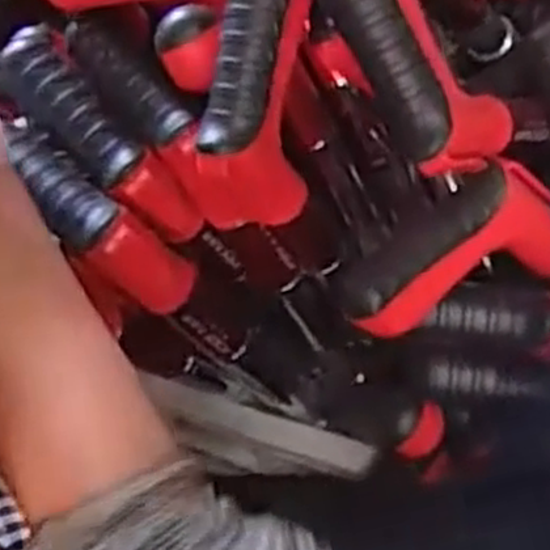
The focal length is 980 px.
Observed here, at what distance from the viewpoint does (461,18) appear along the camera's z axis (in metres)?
0.567

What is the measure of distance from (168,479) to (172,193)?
0.774ft

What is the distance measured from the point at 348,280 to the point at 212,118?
0.106 metres

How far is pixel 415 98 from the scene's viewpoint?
438 mm

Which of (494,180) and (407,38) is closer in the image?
(407,38)

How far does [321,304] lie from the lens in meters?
0.646

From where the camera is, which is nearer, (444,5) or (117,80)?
(117,80)

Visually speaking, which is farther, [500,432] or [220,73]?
[500,432]

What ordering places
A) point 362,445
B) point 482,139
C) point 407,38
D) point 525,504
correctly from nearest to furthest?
point 407,38
point 482,139
point 525,504
point 362,445

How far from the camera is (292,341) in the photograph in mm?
661

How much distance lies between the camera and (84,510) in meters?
0.294

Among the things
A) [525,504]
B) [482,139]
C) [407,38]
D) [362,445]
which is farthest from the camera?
[362,445]

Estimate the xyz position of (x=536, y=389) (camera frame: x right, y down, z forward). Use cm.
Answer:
(14.5, 6.3, 54.6)

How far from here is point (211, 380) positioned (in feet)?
2.113

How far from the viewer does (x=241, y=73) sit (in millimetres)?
448

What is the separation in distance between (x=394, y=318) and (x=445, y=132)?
92 millimetres

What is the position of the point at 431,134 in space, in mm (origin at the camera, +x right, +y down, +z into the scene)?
(71, -64, 444)

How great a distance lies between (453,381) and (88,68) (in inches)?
10.17

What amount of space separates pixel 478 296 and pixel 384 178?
101 mm

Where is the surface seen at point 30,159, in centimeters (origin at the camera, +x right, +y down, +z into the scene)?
(-12.7, -6.0, 50.8)

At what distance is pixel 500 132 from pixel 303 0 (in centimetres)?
12.1

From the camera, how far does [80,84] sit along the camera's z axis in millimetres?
515

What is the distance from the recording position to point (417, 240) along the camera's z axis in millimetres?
485
